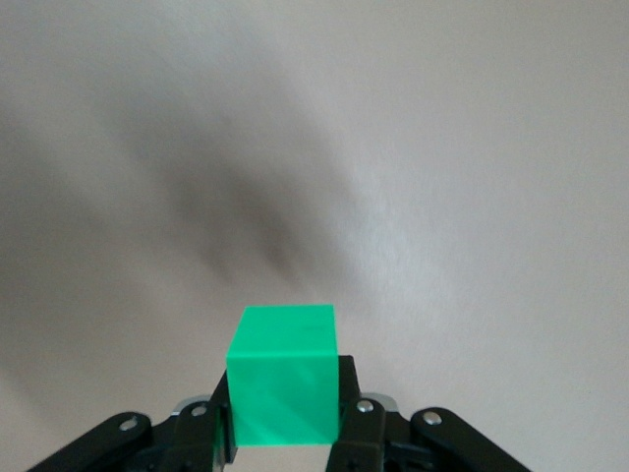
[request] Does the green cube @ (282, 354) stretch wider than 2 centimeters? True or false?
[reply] true
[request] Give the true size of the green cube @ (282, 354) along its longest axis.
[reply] 4.9 centimeters
